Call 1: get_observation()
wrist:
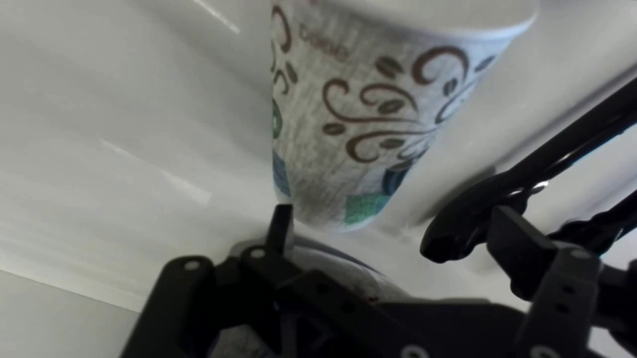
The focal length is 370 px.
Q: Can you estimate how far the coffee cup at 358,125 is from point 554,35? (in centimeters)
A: 12.5 cm
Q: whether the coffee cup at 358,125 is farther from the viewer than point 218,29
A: no
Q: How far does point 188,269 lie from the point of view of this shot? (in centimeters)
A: 10.5 cm
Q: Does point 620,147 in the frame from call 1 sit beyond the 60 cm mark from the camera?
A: no
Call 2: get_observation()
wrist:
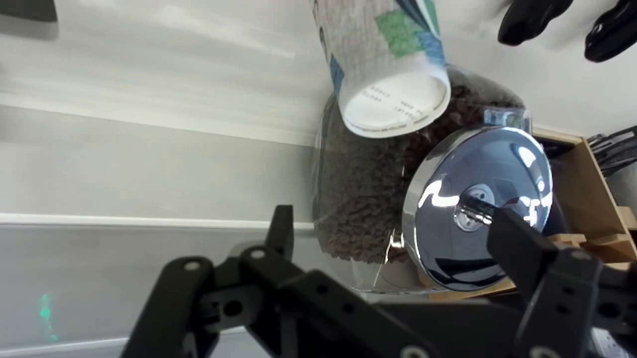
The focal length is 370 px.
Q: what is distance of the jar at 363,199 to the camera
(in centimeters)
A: 30.0 cm
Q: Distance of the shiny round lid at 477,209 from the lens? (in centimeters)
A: 27.3 cm
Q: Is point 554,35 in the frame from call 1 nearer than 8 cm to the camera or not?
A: no
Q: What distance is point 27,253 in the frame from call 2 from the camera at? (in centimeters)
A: 30.1 cm
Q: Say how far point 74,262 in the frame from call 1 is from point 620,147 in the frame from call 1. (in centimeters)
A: 38.1 cm
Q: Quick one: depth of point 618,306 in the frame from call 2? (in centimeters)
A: 11.2 cm
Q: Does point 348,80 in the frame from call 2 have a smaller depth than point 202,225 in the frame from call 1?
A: yes
